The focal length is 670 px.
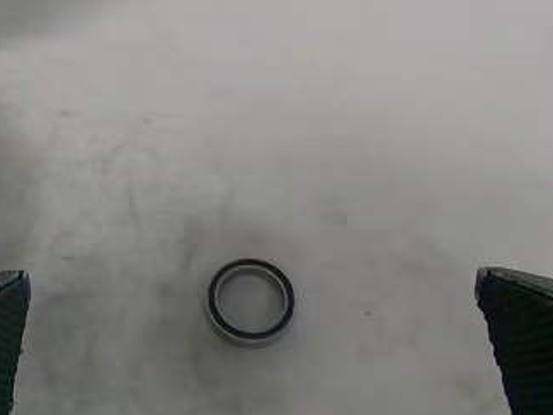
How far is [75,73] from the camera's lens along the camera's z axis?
6.51 inches

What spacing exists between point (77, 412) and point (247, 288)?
44 millimetres

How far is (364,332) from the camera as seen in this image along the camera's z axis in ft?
0.467

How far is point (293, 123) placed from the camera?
0.553 feet

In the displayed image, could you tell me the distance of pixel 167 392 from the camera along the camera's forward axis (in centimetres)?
13.1

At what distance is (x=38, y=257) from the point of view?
0.140 meters

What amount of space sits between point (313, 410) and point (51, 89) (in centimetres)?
9.8

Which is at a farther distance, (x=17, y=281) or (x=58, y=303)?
(x=58, y=303)

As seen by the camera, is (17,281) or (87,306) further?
(87,306)

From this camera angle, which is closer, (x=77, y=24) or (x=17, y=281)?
(x=17, y=281)

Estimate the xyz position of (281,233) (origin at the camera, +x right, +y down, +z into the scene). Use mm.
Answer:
(1, 6, 152)

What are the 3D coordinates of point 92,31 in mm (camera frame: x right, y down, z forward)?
(-48, -47, 172)

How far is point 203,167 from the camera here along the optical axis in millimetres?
158

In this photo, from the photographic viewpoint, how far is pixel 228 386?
0.133 metres

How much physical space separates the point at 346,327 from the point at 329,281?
1.1cm

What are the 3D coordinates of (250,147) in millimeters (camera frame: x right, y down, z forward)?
(-6, -15, 163)

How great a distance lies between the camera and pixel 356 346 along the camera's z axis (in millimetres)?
141

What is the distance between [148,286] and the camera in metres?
0.141

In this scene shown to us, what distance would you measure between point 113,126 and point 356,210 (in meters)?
0.061

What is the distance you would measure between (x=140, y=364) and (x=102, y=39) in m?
0.088

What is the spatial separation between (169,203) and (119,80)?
0.038 meters
